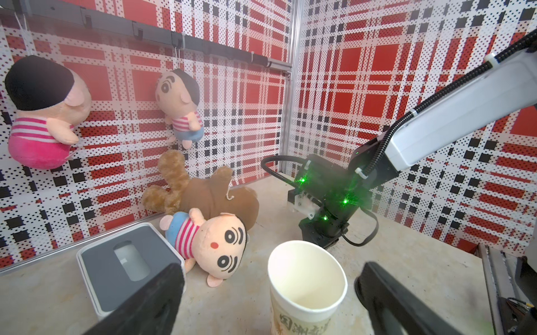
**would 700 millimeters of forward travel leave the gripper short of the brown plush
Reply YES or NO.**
NO

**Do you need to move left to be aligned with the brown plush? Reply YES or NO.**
YES

